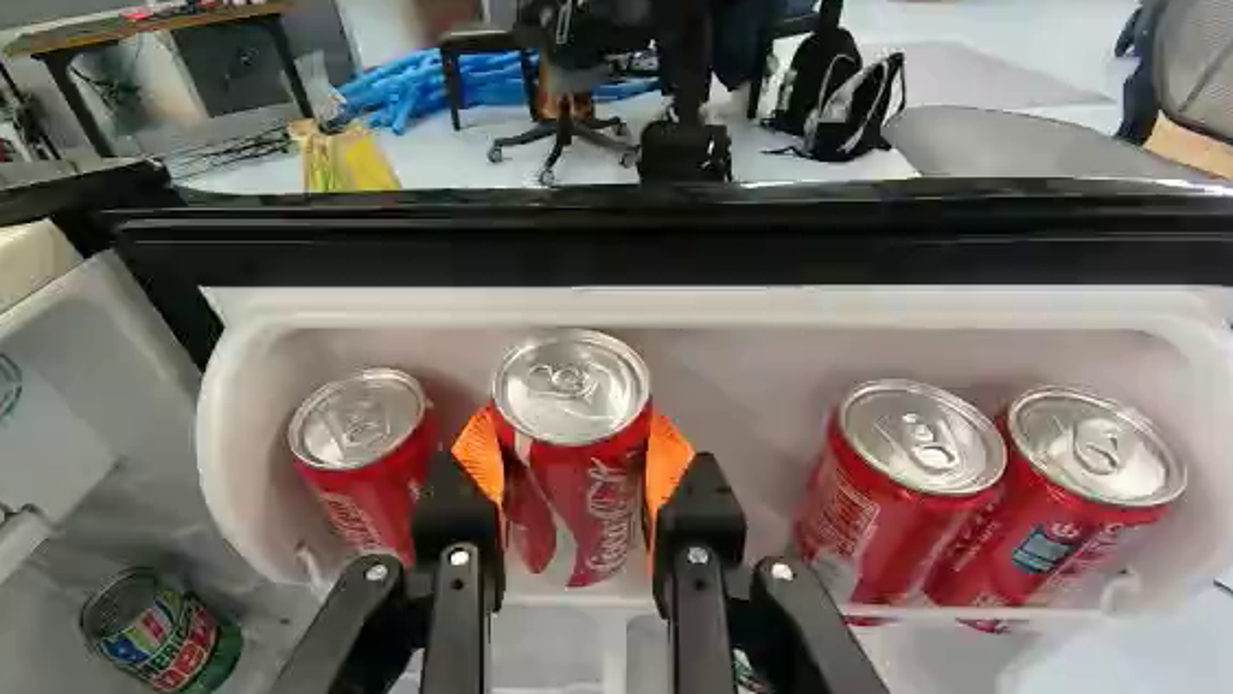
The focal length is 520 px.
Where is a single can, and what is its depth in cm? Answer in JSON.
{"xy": [364, 458], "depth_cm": 19.6}
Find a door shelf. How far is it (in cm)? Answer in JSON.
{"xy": [752, 351], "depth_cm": 20.7}
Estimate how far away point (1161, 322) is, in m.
0.179
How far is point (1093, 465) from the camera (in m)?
0.174
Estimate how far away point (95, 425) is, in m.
0.290
